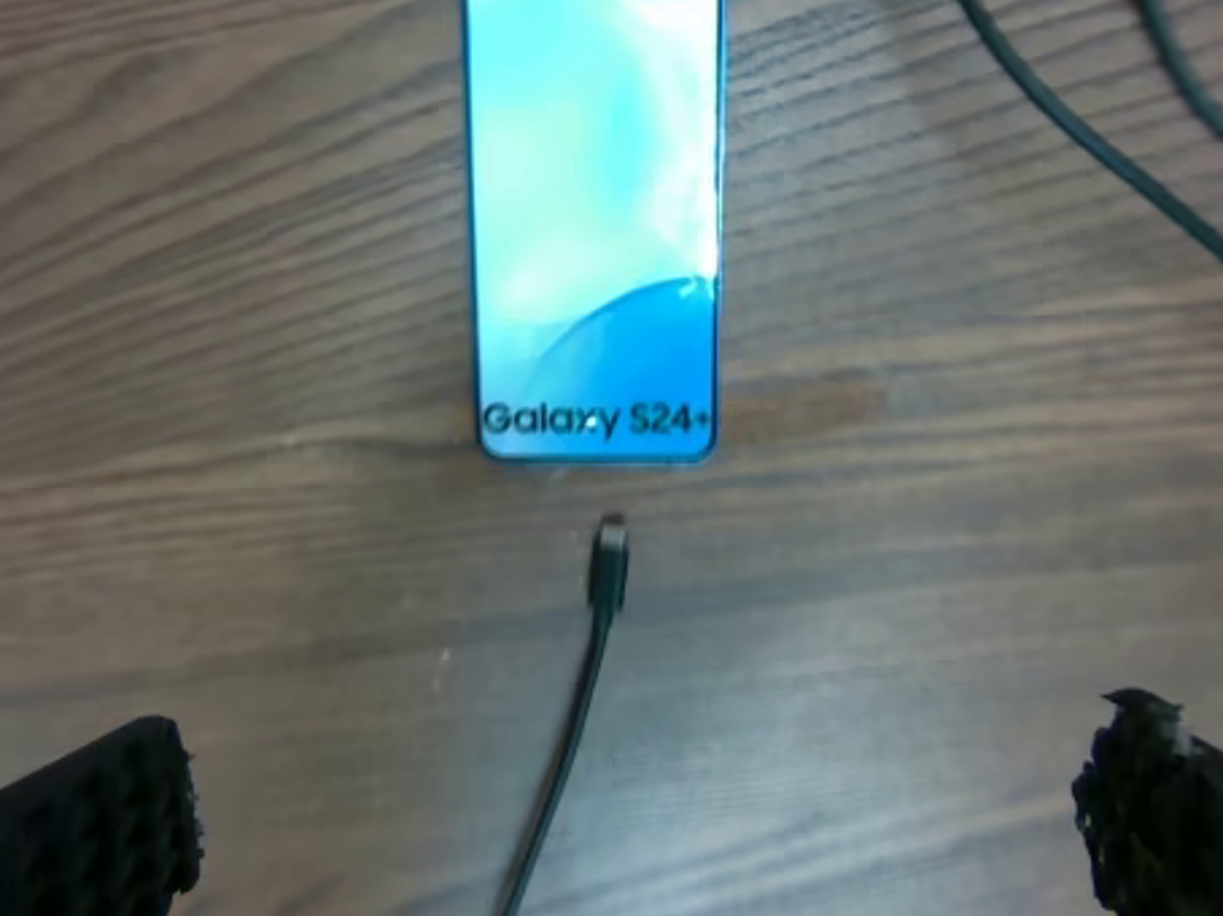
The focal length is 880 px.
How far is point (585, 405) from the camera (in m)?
0.271
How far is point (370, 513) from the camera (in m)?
0.288
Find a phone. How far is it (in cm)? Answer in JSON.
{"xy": [596, 41], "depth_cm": 25.0}
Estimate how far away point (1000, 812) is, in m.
0.304
